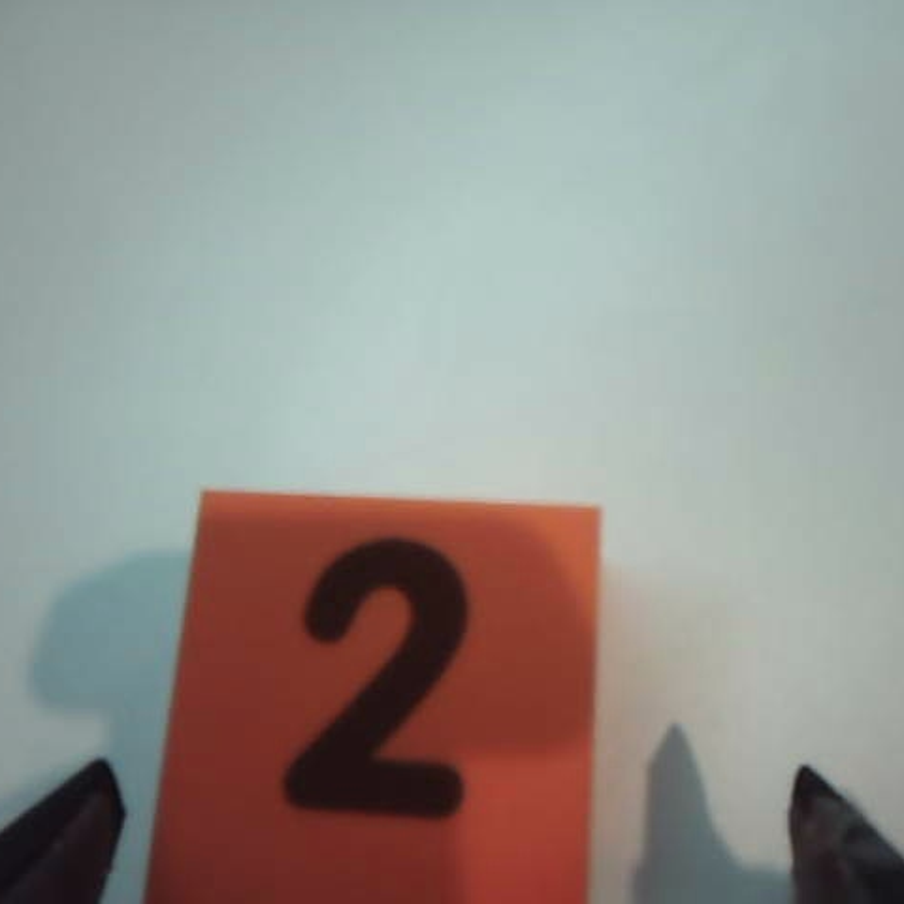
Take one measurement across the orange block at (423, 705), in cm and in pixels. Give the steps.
Actual size ≈ 5.0 cm
Edges: (173, 697), (591, 712)
Size in the image = √((591 - 173)² + (712 - 697)²) = 418 px
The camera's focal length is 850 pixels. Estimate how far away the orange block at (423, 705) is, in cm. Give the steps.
Distance from the camera = focal length · actual size / size in the image = 850 · 5.0 / 418 = 10.2 cm
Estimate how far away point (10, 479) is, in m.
0.165
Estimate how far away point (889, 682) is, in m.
0.148
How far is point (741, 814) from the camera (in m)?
0.144
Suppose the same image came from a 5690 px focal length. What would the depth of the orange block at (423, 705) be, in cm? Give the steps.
Distance from the camera = focal length · actual size / size in the image = 5690 · 5.0 / 418 = 68.1 cm
